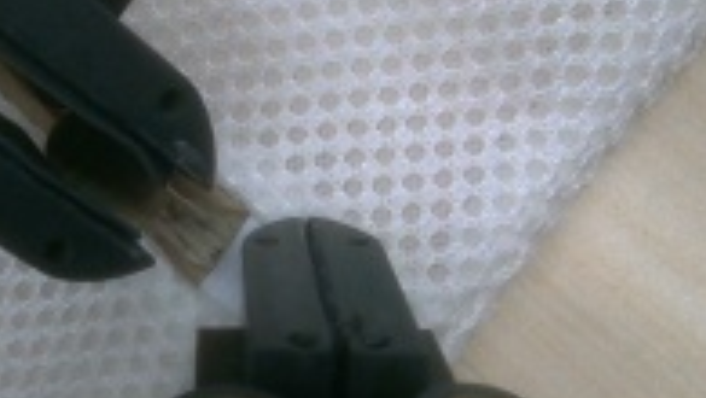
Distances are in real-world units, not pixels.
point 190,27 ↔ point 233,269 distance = 3.5 cm.
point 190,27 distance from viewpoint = 11.0 cm.
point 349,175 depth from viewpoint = 10.7 cm.
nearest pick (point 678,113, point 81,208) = Point 81,208.
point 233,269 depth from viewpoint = 10.1 cm.
